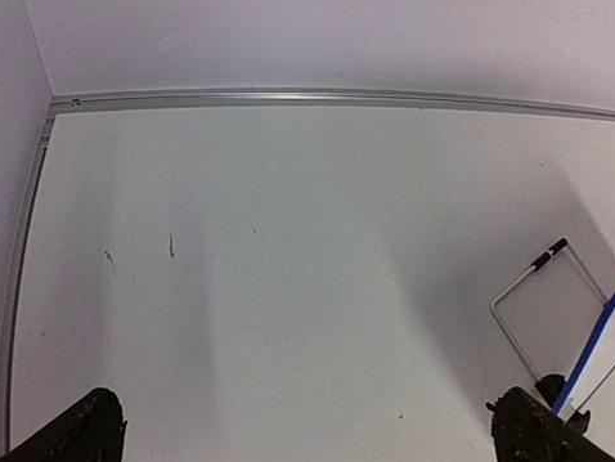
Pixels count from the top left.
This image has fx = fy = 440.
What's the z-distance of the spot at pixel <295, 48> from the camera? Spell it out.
twenty inches
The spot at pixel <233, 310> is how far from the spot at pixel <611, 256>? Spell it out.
nineteen inches
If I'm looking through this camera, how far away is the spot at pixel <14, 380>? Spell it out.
thirteen inches
